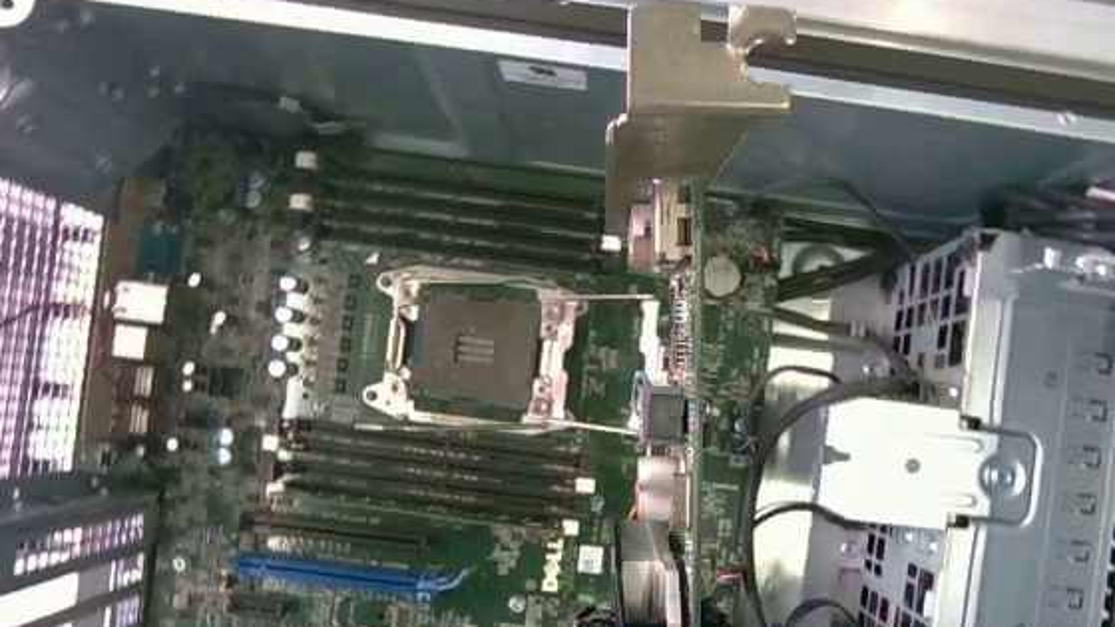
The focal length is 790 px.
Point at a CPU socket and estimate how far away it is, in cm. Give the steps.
Pixel: (476, 341)
Edges: (389, 339), (563, 361)
Size in the image = sqrt((563 - 389)^2 + (361 - 339)^2) = 175 px
True size: about 8.5 cm
Depth = focal length * true size / size in the image = 790 * 8.5 / 175 = 38.4 cm
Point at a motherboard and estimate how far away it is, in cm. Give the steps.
Pixel: (415, 391)
Edges: (118, 442), (735, 513)
Size in the image = sqrt((735 - 118)^2 + (513 - 442)^2) = 621 px
True size: about 29.7 cm
Depth = focal length * true size / size in the image = 790 * 29.7 / 621 = 37.8 cm
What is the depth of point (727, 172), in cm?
35.5
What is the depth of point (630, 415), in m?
0.38
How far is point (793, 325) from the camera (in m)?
0.40
